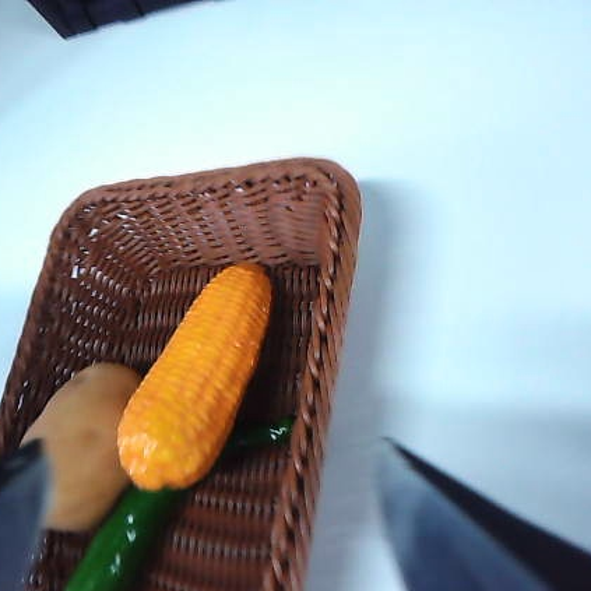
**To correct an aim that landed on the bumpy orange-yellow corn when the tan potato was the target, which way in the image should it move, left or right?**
left

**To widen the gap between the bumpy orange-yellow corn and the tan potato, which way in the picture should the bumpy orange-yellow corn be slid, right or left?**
right

